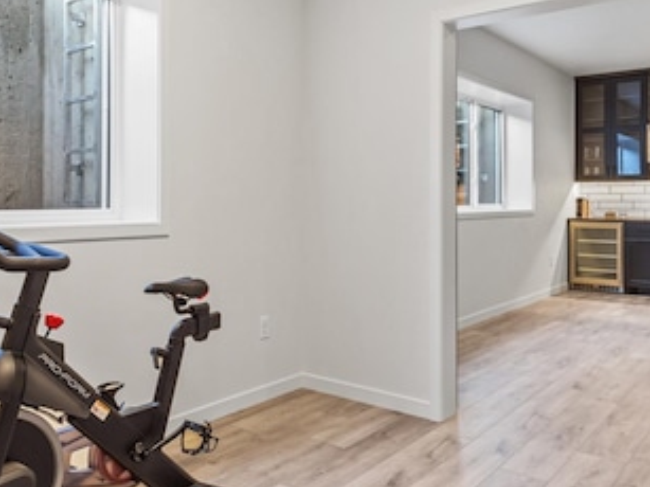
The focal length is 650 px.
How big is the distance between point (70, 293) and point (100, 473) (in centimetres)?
72

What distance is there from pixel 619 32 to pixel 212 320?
505cm

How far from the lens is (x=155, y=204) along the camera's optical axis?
115 inches

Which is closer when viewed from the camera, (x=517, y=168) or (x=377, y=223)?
(x=377, y=223)

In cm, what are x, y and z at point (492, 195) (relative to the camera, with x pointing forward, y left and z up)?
(670, -171, 51)

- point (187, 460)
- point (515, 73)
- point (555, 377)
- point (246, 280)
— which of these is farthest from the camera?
point (515, 73)

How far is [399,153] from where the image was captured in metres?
3.36

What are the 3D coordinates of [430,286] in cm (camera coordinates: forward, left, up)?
(330, -52, -20)

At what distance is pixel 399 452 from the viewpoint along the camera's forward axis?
2928mm

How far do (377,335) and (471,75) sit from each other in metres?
2.89

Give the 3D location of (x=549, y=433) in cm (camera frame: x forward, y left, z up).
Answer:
(321, -105, -87)

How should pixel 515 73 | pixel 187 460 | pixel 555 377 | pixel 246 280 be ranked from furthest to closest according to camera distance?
1. pixel 515 73
2. pixel 555 377
3. pixel 246 280
4. pixel 187 460

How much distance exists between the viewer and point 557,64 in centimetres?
709

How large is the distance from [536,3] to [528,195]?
421 cm

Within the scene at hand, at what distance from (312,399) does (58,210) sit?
1.69 meters

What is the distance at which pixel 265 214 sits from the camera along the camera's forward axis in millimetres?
3492

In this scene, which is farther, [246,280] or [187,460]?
[246,280]

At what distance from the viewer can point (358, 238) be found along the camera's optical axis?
3549 millimetres

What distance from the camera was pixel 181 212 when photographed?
303 cm

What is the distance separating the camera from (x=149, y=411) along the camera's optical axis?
2.22m

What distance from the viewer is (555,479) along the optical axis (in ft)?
8.86

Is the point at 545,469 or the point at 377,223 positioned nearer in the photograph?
the point at 545,469

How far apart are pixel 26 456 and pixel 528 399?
2.76 metres
